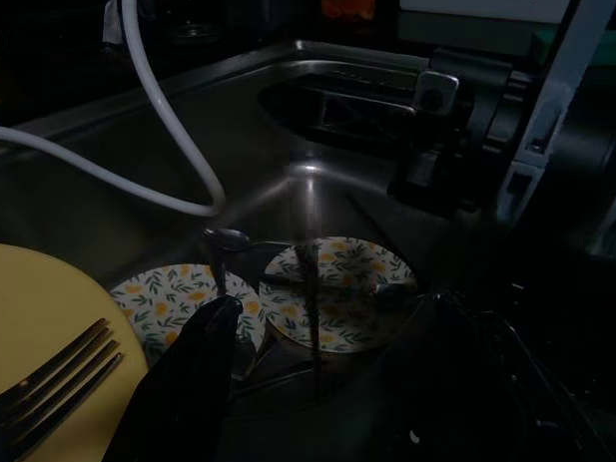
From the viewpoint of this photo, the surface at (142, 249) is 47.4 centimeters away.
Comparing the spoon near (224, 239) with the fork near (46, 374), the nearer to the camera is the fork.
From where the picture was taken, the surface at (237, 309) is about 11.3 centimeters away.
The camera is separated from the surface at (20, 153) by 33.8 centimeters.
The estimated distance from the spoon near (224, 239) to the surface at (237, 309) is 42.4 centimeters.
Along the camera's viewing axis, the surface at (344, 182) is 61.8 centimeters out.
